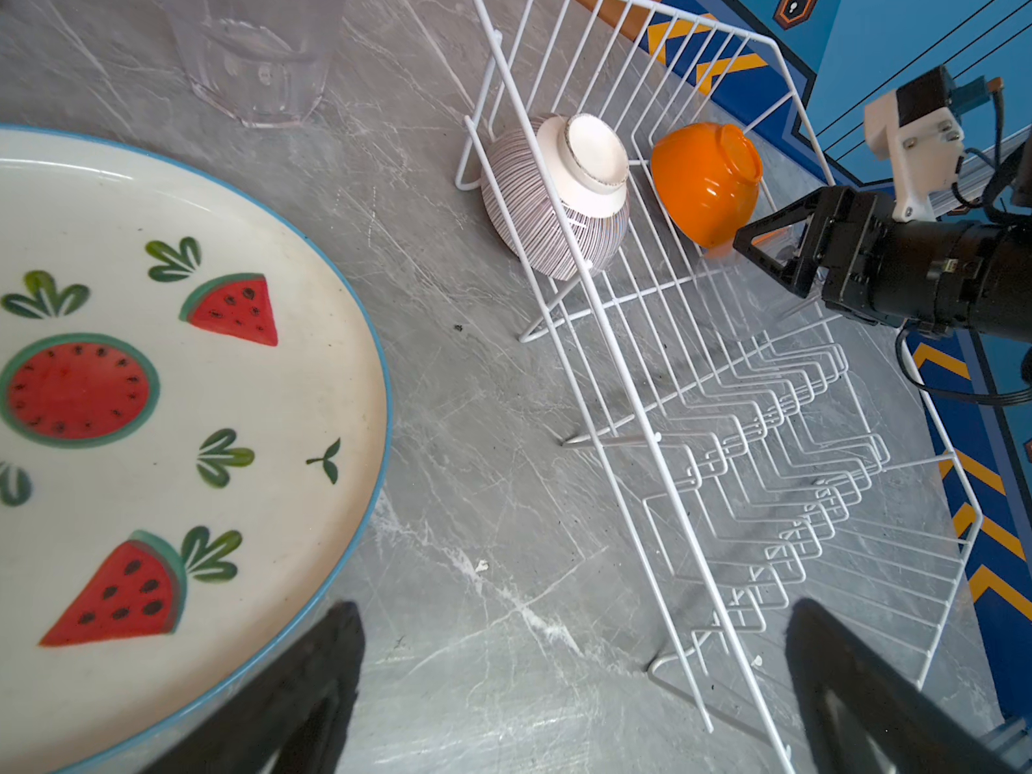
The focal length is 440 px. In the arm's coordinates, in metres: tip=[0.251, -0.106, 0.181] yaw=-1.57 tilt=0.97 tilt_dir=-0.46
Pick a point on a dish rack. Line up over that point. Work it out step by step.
Dish rack: at (752, 471)
Where the gripper would land: (394, 585)
Error right in the picture ≈ 0.306 m
Error up in the picture ≈ 0.080 m
Picture right, in the arm's axes = (cos(yaw), sin(yaw)) = (cos(-1.57), sin(-1.57)) = (0.001, -1.000)
Picture up, in the arm's axes = (-sin(yaw), cos(yaw)) = (1.000, 0.001)
Move = error right × picture right + error up × picture up = 0.306 × (0.001, -1.000) + 0.080 × (1.000, 0.001) = (0.080, -0.306) m
New position = tip + move = (0.251, -0.106) + (0.080, -0.306) = (0.331, -0.412) m
Length of the move = √(0.080² + (-0.306)²) = 0.316 m
Lined up to begin with (within 0.02 m)? 0.316 ≥ 0.02, so no
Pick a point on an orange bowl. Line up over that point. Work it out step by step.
Orange bowl: at (705, 162)
Where the gripper would land: (394, 585)
Error right in the picture ≈ 0.195 m
Error up in the picture ≈ 0.308 m
Picture right, in the arm's axes = (cos(yaw), sin(yaw)) = (cos(-1.57), sin(-1.57)) = (0.001, -1.000)
Picture up, in the arm's axes = (-sin(yaw), cos(yaw)) = (1.000, 0.001)
Move = error right × picture right + error up × picture up = 0.195 × (0.001, -1.000) + 0.308 × (1.000, 0.001) = (0.308, -0.195) m
New position = tip + move = (0.251, -0.106) + (0.308, -0.195) = (0.559, -0.301) m
Length of the move = √(0.308² + (-0.195)²) = 0.365 m
Lined up to begin with (within 0.02 m)? 0.365 ≥ 0.02, so no
